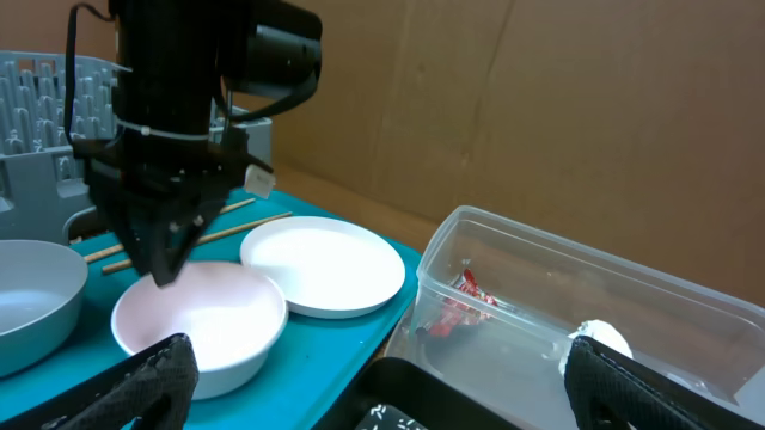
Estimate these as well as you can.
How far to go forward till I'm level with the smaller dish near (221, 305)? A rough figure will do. 19 cm.
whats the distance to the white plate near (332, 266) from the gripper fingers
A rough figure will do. 36 cm.
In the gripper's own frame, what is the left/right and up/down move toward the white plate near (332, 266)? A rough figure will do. Left by 6 cm, then down by 17 cm.
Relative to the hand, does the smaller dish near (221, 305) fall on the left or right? Left.
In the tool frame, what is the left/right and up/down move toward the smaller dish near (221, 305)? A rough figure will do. Left by 13 cm, then down by 13 cm.
